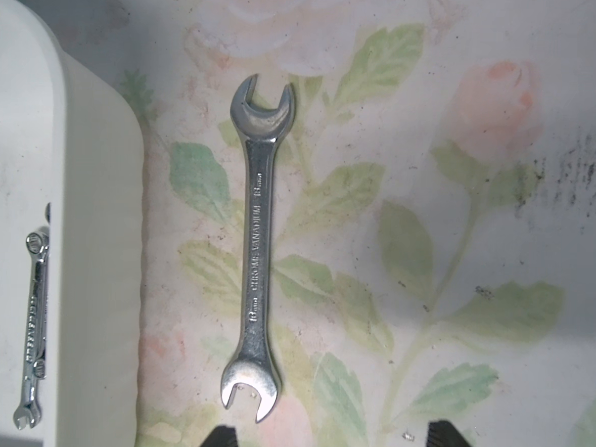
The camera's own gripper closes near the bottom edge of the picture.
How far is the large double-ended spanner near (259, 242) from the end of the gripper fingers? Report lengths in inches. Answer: 4.3 in.
